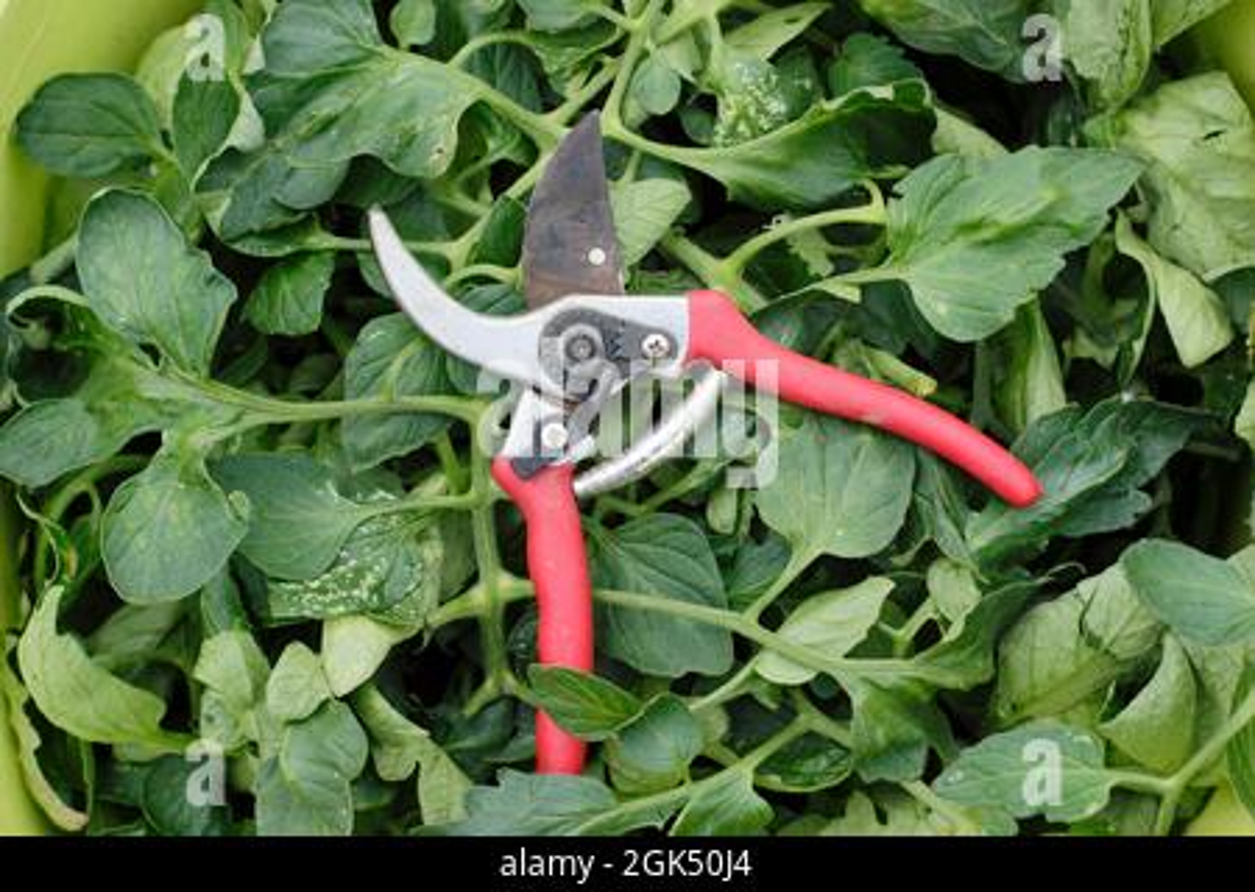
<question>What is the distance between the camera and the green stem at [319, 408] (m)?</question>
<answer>About 0.967 m.</answer>
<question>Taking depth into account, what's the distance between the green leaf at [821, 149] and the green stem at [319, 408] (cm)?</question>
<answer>About 16.3 cm.</answer>
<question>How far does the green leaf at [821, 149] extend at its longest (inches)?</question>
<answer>About 3.1 in.</answer>
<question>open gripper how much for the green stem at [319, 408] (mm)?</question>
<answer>About 5 mm.</answer>
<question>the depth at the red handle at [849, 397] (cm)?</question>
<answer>About 94.5 cm.</answer>
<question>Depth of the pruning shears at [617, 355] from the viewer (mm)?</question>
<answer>About 943 mm.</answer>
